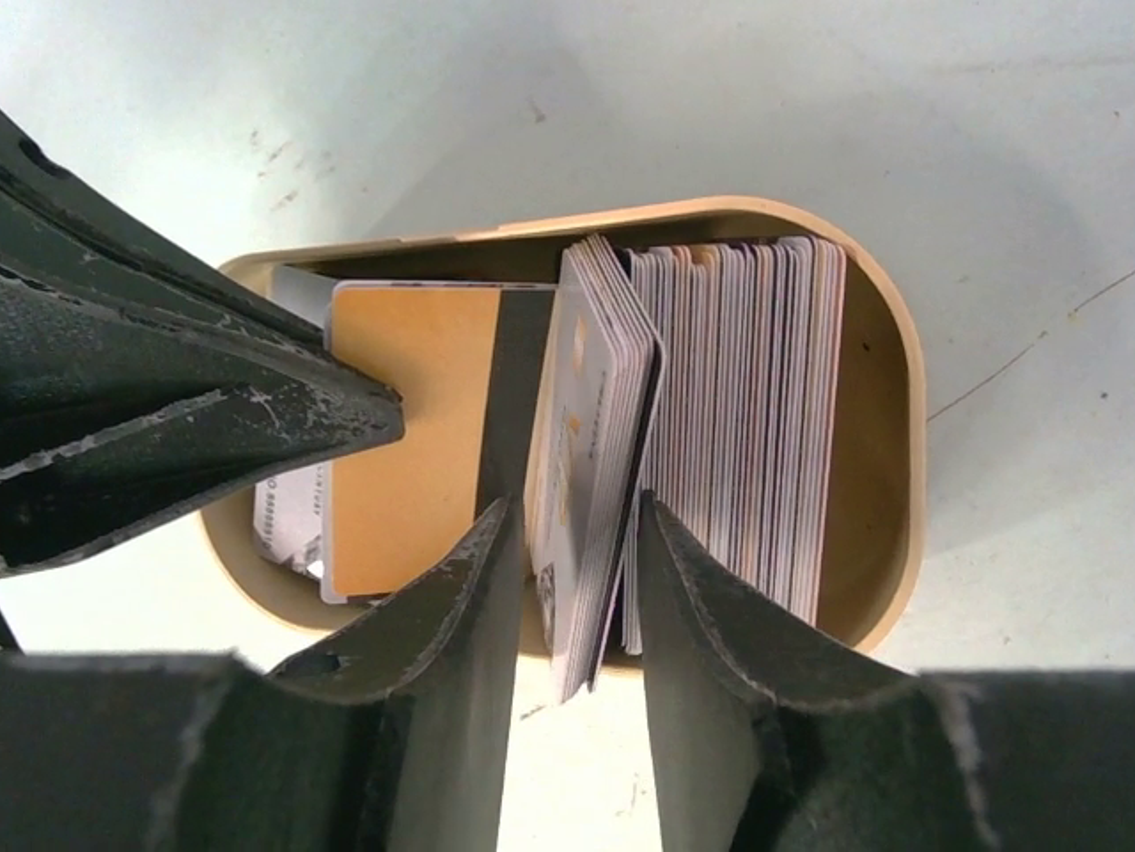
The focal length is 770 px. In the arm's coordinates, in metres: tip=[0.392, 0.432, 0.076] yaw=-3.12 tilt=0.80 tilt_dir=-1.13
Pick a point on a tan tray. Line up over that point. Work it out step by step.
Tan tray: pixel (875, 515)
Spot straight below the gripper: (578, 512)
Gap right in the image ~ 0.054 m
Gap up in the image ~ 0.001 m
Image right, in the arm's axes = (cos(yaw), sin(yaw)) = (cos(-3.12), sin(-3.12)) = (-1.000, -0.022)
Image up, in the arm's axes = (-sin(yaw), cos(yaw)) = (0.022, -1.000)
Move = gap right * image right + gap up * image up = 0.054 * (-1.000, -0.022) + 0.001 * (0.022, -1.000) = (-0.054, -0.002) m
Goal = tip + move = (0.392, 0.432) + (-0.054, -0.002) = (0.338, 0.430) m
Distance to move = sqrt((-0.054)**2 + (-0.002)**2) = 0.054 m
Lined up to begin with (within 0.02 m)? 0.054 >= 0.02, so no
